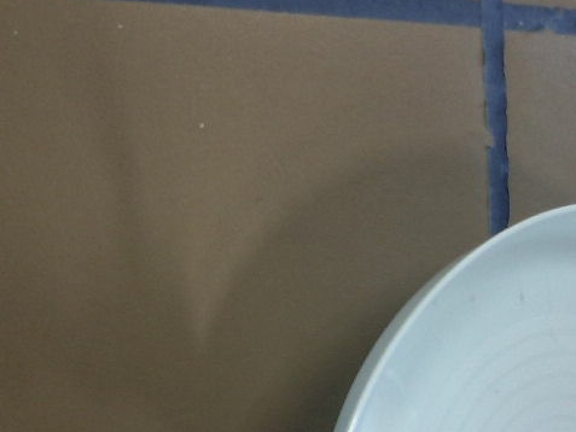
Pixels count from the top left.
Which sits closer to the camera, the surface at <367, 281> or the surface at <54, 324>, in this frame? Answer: the surface at <54, 324>
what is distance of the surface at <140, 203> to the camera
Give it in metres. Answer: ~0.166m
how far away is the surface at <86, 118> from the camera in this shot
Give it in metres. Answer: ~0.161m
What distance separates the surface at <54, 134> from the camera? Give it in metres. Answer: ~0.159m
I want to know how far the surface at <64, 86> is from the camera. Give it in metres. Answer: ~0.160m
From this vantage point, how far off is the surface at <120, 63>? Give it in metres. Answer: ~0.165m
